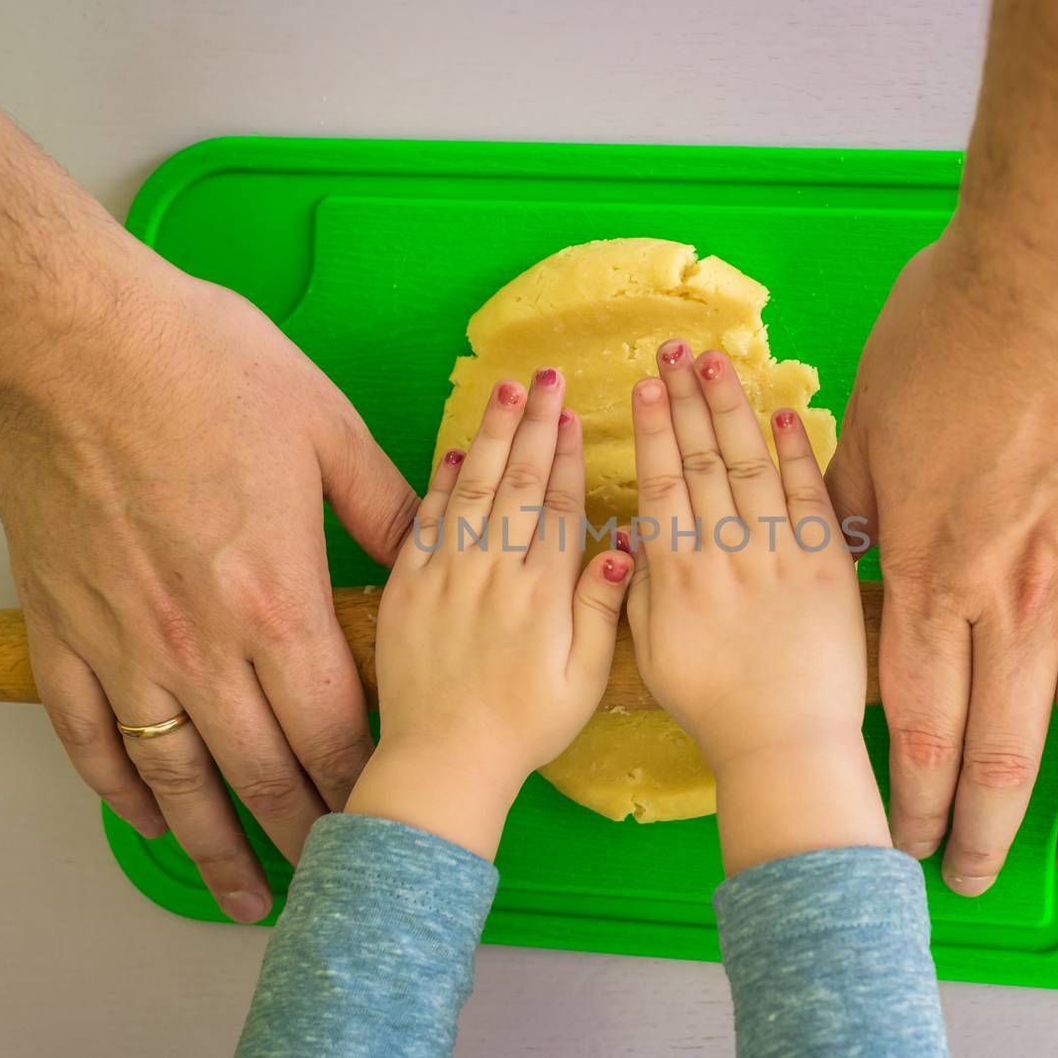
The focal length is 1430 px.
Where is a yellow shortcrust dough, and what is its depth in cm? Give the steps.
Position in the image: (602, 372)
Edges: (621, 240), (640, 819)
Span in pixels = sqrt((640 - 621)^2 + (819 - 240)^2) = 579 px
Actual span ≈ 17.0 cm
Depth = focal length * actual span / span in pixels = 1430 * 17.0 / 579 = 42.0 cm
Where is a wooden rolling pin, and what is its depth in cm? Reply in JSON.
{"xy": [1, 648], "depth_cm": 41.1}
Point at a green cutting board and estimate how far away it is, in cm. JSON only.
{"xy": [827, 290], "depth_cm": 43.4}
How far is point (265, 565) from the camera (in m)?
0.38
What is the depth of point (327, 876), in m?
0.36
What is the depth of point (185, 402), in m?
0.37
